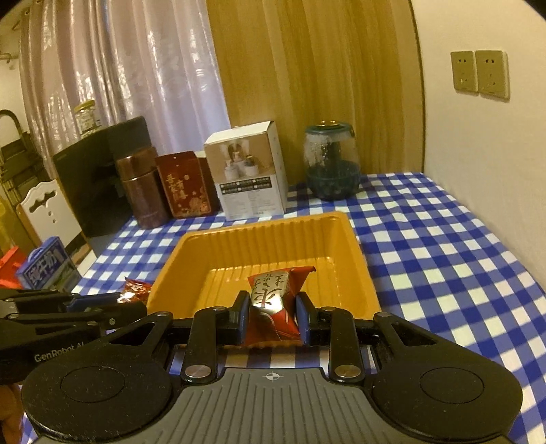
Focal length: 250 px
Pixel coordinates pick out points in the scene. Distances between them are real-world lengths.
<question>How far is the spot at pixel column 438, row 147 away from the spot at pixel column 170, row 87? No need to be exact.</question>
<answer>142cm</answer>
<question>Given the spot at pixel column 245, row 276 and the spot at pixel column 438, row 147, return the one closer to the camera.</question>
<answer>The spot at pixel column 245, row 276</answer>
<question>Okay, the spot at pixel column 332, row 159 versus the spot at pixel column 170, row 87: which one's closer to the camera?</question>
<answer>The spot at pixel column 332, row 159</answer>
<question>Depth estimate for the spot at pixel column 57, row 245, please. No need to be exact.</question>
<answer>71cm</answer>
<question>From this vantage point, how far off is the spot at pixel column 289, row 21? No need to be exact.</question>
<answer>44cm</answer>
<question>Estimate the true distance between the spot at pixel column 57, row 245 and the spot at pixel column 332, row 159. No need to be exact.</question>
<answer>98cm</answer>
